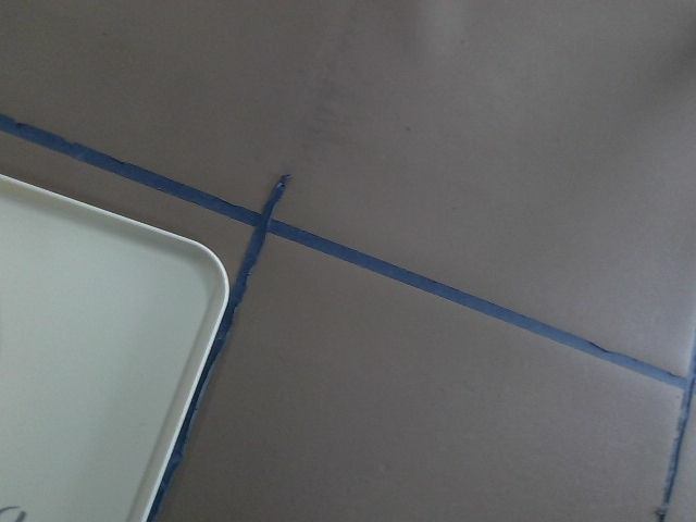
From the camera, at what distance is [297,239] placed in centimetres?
36.3

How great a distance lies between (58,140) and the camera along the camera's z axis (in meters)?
0.33

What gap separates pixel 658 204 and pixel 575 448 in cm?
23.2

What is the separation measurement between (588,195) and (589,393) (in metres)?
0.17

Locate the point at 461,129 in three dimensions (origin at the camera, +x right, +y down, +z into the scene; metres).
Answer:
(0.092, -0.109, 0.410)

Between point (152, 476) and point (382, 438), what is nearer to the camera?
point (152, 476)

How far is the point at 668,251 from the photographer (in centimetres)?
45.8

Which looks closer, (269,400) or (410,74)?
(269,400)

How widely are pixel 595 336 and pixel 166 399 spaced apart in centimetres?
34.1

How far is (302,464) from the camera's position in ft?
1.14

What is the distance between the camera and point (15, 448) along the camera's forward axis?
0.30 meters

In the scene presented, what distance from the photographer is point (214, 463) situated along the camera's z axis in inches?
13.05

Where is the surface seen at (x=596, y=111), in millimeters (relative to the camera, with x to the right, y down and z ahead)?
(221, -136, 451)

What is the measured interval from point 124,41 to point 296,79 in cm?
11.9

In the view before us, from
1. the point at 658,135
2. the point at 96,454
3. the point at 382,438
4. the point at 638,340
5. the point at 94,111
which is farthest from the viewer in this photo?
the point at 658,135

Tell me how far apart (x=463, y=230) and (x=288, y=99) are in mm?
167

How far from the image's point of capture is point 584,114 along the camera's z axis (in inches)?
17.60

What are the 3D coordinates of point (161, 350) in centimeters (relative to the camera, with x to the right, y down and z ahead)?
(-12.1, 5.6, 32.7)

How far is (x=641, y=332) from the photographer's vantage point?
44.0cm

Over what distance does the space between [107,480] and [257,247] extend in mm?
173

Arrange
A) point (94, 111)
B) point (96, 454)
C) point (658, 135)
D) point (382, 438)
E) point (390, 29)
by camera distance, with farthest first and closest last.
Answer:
point (658, 135)
point (390, 29)
point (382, 438)
point (94, 111)
point (96, 454)

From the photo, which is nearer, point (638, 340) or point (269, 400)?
point (269, 400)

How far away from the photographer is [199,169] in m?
0.35
